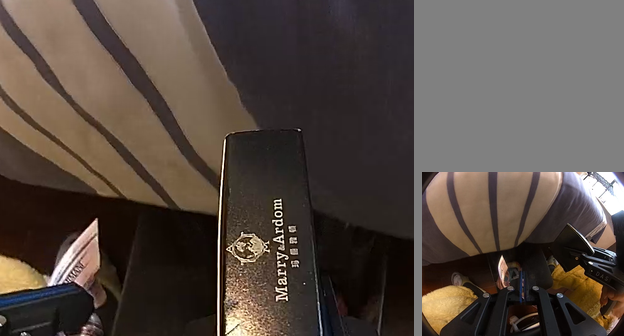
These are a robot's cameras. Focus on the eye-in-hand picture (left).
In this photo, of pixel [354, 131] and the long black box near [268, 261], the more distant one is pixel [354, 131].
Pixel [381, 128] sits 5.3 inches from the camera.
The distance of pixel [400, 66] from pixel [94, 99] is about 5.5 inches.
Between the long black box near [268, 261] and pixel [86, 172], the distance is 9.4 inches.
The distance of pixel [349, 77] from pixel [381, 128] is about 1.1 inches.
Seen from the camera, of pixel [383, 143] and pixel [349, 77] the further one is pixel [383, 143].
